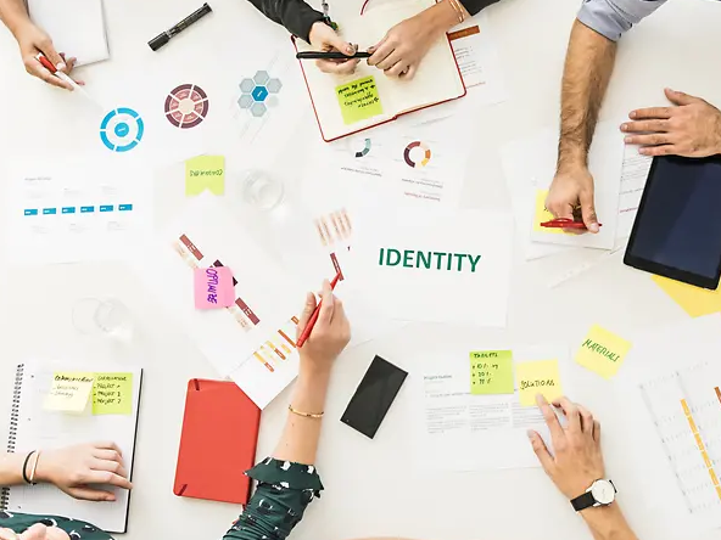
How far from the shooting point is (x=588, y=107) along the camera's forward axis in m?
1.36

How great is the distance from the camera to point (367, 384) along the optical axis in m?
1.40

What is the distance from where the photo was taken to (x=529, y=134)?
4.64ft

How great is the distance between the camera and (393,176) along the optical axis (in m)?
1.44

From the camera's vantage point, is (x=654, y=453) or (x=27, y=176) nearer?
(x=654, y=453)

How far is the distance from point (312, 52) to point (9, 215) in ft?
2.07

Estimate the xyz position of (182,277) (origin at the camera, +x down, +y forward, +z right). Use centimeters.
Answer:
(1, 149, -31)

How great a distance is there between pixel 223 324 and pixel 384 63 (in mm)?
538

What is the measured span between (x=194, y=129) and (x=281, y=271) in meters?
0.31

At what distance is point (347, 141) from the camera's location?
1469mm

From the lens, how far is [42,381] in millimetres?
1516

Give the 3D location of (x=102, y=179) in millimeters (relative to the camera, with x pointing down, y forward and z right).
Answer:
(-166, 1538, -465)

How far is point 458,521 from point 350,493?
19cm

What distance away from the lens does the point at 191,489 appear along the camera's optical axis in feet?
4.71

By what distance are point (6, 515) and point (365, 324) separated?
69 centimetres

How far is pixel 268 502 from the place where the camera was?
1.34 m

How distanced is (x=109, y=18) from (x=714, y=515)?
1.39 meters

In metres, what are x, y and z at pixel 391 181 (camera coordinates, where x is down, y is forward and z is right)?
(-0.16, 1.44, 0.06)

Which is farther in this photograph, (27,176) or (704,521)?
(27,176)

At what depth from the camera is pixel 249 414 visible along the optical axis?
1.44m
